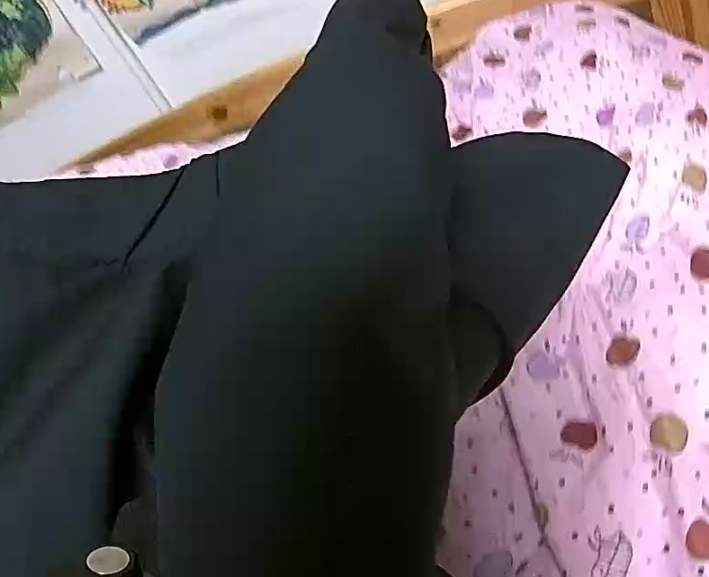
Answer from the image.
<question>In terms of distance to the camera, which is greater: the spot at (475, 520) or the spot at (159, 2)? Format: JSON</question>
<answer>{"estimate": "spot at (159, 2)"}</answer>
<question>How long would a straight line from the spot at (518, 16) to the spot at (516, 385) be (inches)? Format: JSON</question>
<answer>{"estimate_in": 14.3}</answer>
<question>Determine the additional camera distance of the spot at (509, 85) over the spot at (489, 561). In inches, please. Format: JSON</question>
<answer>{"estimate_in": 7.8}</answer>
